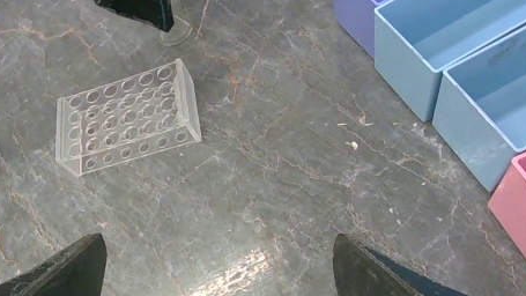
<question>Which way should the wrist camera pan, left or right, to bring the pale blue bin at (525, 89) to the middle of the image? Answer in JSON.</question>
<answer>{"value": "right"}</answer>
<question>If you swept your gaze across the photo from one side edge to the other, which edge, left or right, should you start from to reach the pale blue bin at (525, 89) as late as possible? Answer in JSON.</question>
<answer>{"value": "left"}</answer>
